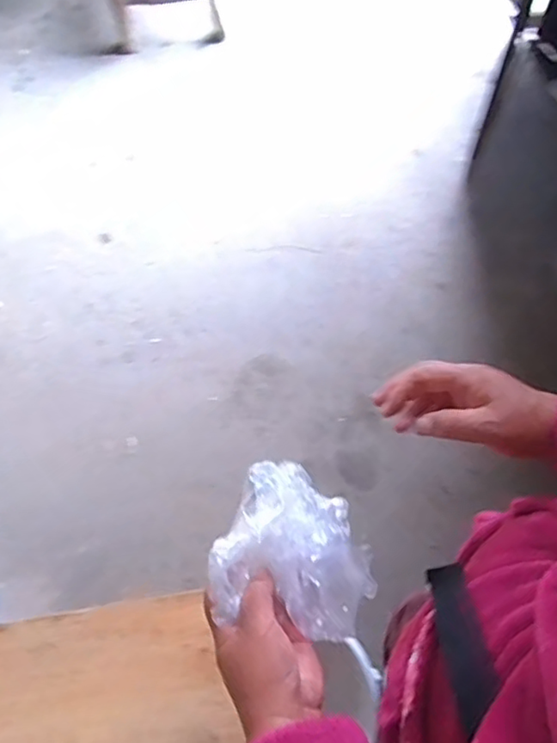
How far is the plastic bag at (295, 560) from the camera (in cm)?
48.4
